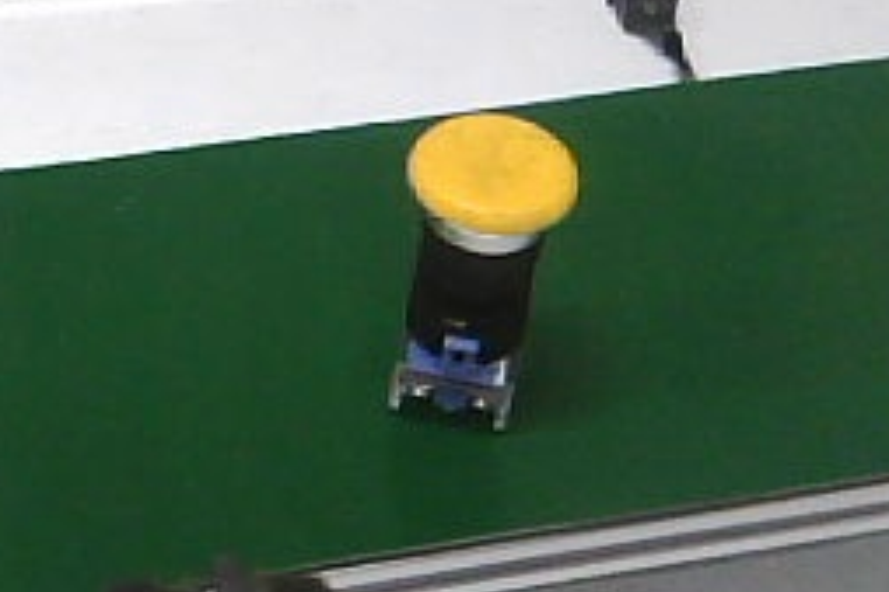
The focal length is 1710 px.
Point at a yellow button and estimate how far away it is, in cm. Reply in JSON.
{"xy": [491, 173], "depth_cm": 36.4}
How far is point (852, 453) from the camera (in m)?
0.42
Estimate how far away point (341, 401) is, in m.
0.43
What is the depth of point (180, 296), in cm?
45.5
